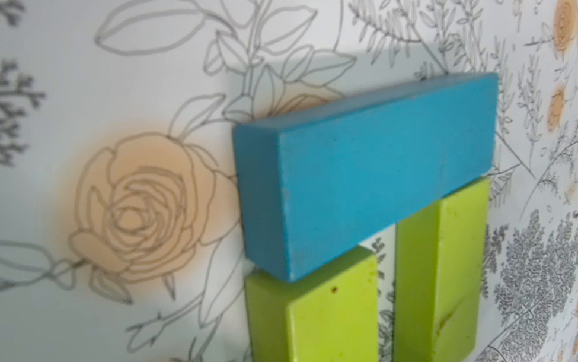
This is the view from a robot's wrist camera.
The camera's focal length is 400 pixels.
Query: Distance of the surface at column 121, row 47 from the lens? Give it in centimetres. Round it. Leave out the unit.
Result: 6
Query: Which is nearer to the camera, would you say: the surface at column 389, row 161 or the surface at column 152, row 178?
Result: surface at column 152, row 178
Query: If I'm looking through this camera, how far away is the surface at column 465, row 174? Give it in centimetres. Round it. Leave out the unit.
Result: 12
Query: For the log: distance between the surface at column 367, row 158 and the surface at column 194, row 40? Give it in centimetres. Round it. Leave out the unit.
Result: 4
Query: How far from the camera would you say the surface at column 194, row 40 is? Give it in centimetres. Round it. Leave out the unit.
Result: 7
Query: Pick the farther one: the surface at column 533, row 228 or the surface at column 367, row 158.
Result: surface at column 533, row 228
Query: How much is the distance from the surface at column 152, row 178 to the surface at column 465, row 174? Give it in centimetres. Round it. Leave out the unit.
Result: 9
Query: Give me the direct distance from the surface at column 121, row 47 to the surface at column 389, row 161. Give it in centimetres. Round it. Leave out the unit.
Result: 6
